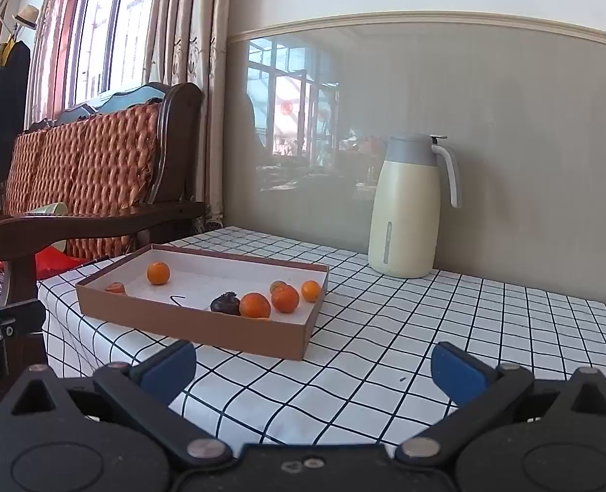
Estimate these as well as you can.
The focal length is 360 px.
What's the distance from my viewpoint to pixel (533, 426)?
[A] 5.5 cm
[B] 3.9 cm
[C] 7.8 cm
A
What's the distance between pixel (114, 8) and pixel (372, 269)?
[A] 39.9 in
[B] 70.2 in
B
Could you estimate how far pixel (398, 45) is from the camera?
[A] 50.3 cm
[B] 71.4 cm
B
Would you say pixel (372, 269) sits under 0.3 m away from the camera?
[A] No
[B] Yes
A
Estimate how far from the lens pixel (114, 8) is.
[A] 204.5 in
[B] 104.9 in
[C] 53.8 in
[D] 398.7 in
C
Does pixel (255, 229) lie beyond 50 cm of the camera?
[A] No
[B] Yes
B
